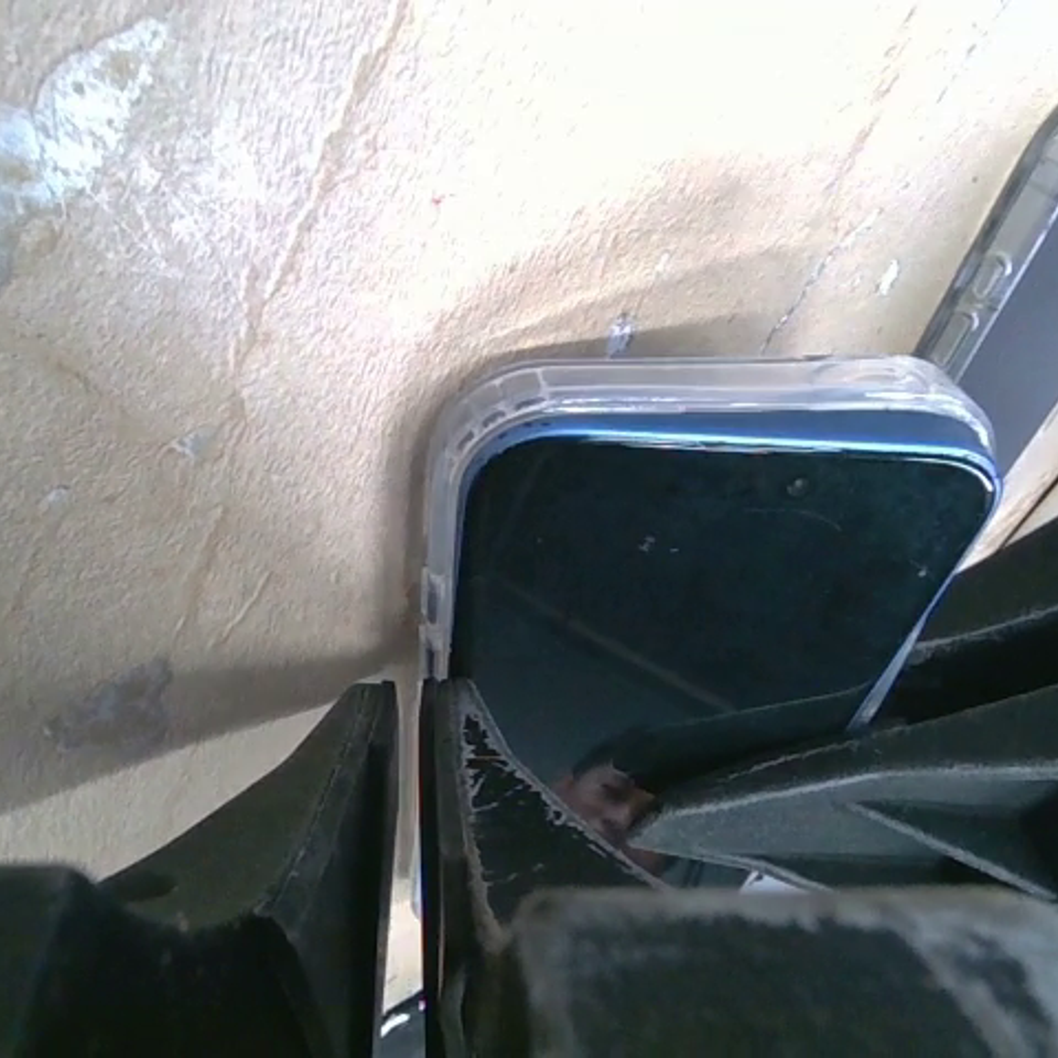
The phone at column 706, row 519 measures 2.9 inches across.
